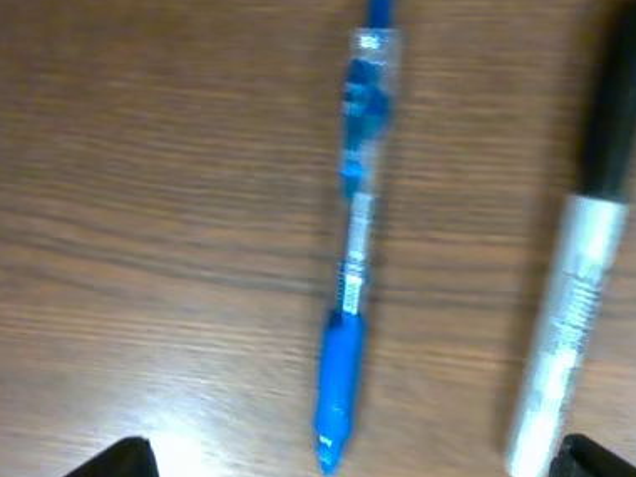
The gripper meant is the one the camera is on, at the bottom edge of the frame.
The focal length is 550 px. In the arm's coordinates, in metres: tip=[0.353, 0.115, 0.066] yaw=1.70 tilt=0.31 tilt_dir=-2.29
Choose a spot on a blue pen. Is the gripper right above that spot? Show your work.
Blue pen: at (374, 39)
Going straight down, the gripper lands at: (409, 331)
Error right in the picture ≈ -0.010 m
Error up in the picture ≈ 0.080 m
Picture right, in the arm's axes = (cos(yaw), sin(yaw)) = (cos(1.70), sin(1.70)) = (-0.129, 0.992)
Picture up, in the arm's axes = (-sin(yaw), cos(yaw)) = (-0.992, -0.129)
Move = error right * picture right + error up * picture up = -0.010 * (-0.129, 0.992) + 0.080 * (-0.992, -0.129) = (-0.078, -0.020) m
Goal = tip + move = (0.353, 0.115) + (-0.078, -0.020) = (0.275, 0.095) m
Distance to move = sqrt((-0.078)^2 + (-0.020)^2) = 0.081 m
Lined up (within 0.02 m)? 0.081 >= 0.02, so no
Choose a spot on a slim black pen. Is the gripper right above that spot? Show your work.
Slim black pen: at (593, 218)
Going straight down, the gripper lands at: (409, 331)
Error right in the picture ≈ 0.046 m
Error up in the picture ≈ 0.037 m
Picture right, in the arm's axes = (cos(yaw), sin(yaw)) = (cos(1.70), sin(1.70)) = (-0.129, 0.992)
Picture up, in the arm's axes = (-sin(yaw), cos(yaw)) = (-0.992, -0.129)
Move = error right * picture right + error up * picture up = 0.046 * (-0.129, 0.992) + 0.037 * (-0.992, -0.129) = (-0.043, 0.041) m
Goal = tip + move = (0.353, 0.115) + (-0.043, 0.041) = (0.310, 0.156) m
Distance to move = sqrt((-0.043)^2 + 0.041^2) = 0.059 m
Lined up (within 0.02 m)? 0.059 >= 0.02, so no
